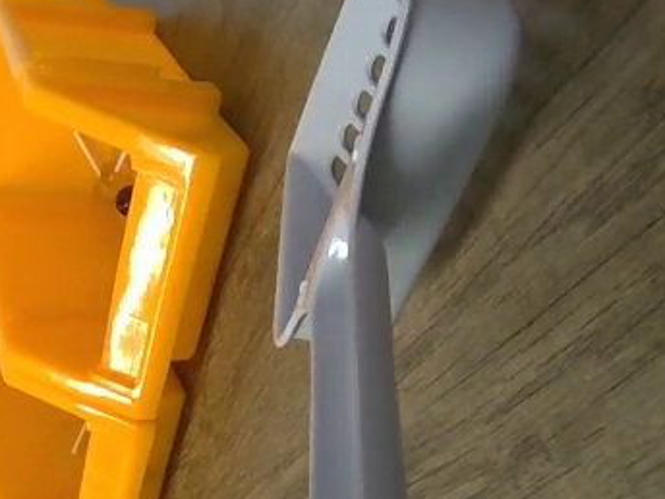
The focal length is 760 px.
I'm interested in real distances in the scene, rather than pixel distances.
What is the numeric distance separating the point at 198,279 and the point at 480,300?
5.52 inches

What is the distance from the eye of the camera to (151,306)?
0.901 feet

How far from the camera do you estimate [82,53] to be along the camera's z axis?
0.291m

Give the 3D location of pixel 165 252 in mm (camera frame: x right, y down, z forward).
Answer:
(-60, 1, 266)

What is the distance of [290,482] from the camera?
255mm

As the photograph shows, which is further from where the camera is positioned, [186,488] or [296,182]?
[186,488]

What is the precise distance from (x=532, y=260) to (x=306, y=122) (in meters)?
0.069

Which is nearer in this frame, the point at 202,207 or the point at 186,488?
the point at 202,207

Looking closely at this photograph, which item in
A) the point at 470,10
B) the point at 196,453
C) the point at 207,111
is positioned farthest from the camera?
the point at 196,453

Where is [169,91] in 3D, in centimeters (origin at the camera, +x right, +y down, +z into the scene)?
(-6.0, -5.8, 27.4)

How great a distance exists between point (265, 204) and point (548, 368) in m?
0.134

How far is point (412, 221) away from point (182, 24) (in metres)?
0.228

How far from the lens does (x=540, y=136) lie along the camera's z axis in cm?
16.3

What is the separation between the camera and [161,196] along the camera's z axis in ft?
0.848

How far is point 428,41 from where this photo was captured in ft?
0.438

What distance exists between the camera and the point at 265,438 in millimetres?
270

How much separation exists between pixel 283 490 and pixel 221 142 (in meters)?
0.123

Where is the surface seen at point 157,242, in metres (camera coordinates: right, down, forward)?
(-0.063, -0.002, 0.266)

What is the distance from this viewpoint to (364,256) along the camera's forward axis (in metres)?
0.116

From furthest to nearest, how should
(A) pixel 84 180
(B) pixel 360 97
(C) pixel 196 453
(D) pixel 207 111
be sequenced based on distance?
(A) pixel 84 180 > (C) pixel 196 453 > (D) pixel 207 111 > (B) pixel 360 97

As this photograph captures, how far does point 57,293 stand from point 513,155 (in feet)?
0.762

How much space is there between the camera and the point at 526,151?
166mm

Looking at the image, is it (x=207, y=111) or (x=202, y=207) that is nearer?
(x=202, y=207)
